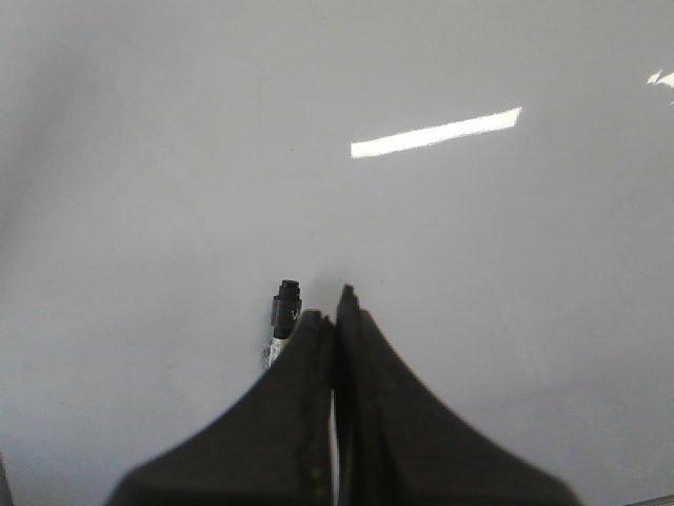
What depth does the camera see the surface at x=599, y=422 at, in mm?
Close to 417 mm.
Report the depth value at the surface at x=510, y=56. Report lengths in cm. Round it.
Around 40 cm.
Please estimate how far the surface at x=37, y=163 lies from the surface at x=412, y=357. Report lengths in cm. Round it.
Estimated: 33 cm.
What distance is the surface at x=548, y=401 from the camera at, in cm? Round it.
Its depth is about 42 cm.
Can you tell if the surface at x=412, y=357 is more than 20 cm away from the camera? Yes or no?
yes
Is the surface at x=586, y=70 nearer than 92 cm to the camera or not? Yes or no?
yes
